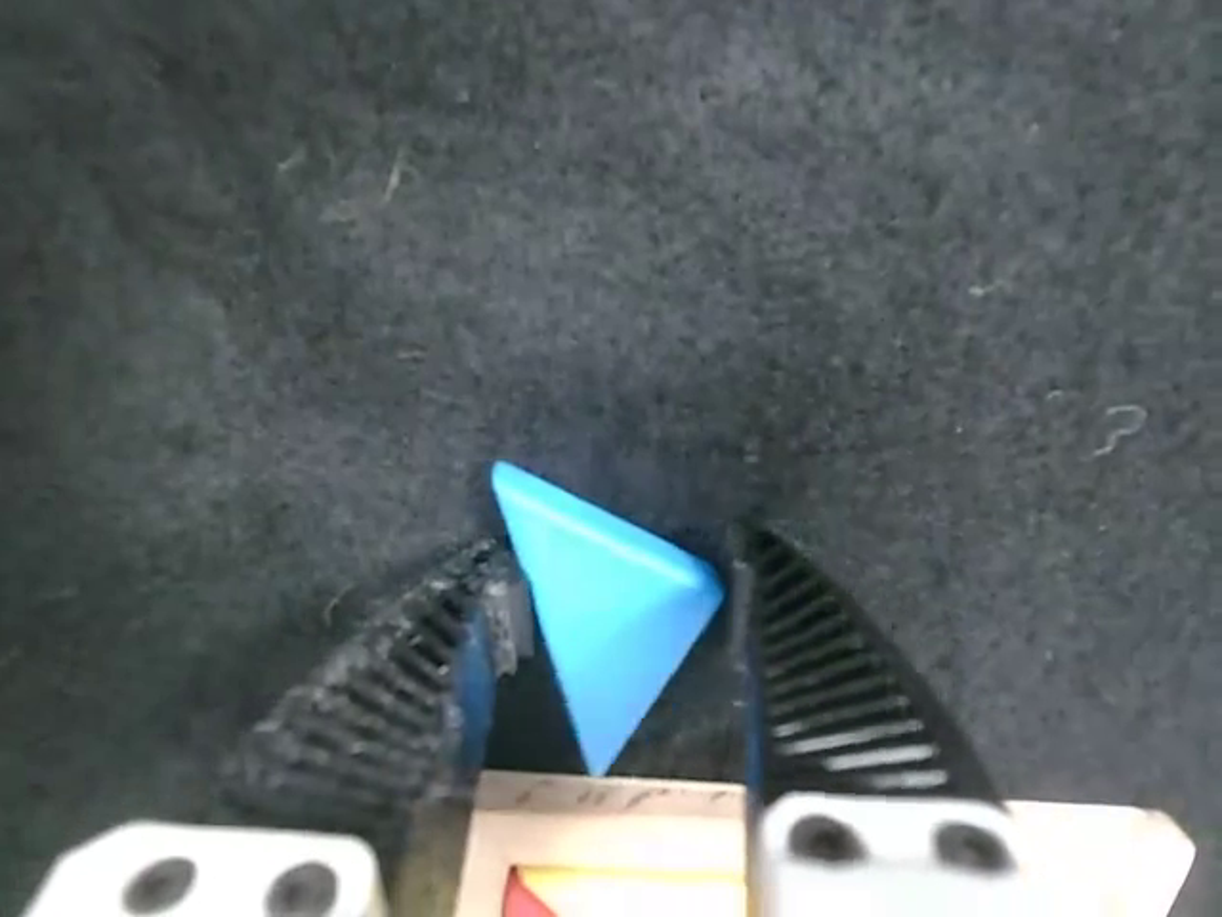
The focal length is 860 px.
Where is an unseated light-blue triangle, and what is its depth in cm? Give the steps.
Location: (625, 600)
Edges: (540, 622), (706, 566)
Apparent span = √((706 − 540)² + (622 − 566)²) = 175 px
Real span ≈ 2.5 cm
Distance from the camera = focal length × real span ÷ apparent span = 860 × 2.5 ÷ 175 = 12.3 cm
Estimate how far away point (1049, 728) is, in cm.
14.9
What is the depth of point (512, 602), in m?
0.12
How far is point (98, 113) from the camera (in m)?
0.10
